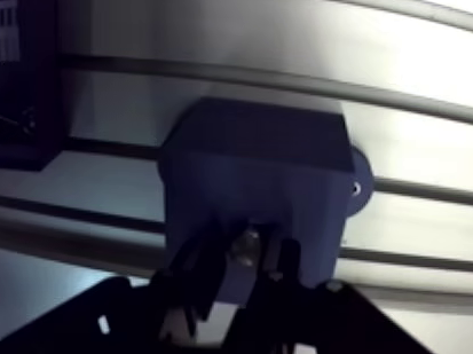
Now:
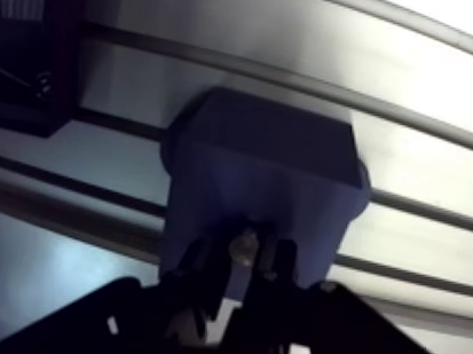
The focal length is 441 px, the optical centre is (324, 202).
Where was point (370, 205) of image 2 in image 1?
[374, 195]
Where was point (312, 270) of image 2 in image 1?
[318, 268]
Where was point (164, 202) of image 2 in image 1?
[162, 217]
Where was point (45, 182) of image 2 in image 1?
[48, 216]
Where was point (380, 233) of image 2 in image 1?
[386, 220]
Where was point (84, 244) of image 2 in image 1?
[94, 272]
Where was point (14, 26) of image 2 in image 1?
out of view
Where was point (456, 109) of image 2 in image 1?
[443, 84]
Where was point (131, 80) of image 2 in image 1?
[115, 103]
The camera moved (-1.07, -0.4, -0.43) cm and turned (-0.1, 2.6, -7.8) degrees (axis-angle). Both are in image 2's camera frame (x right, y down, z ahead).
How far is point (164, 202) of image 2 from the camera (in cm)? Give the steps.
Match in image 1: (162, 217)
Lens distortion: too large to triangulate
Depth ≈ 25.4 cm
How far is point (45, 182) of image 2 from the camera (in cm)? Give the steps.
Match in image 1: (48, 216)
Lens distortion: too large to triangulate
Depth ≈ 24.6 cm
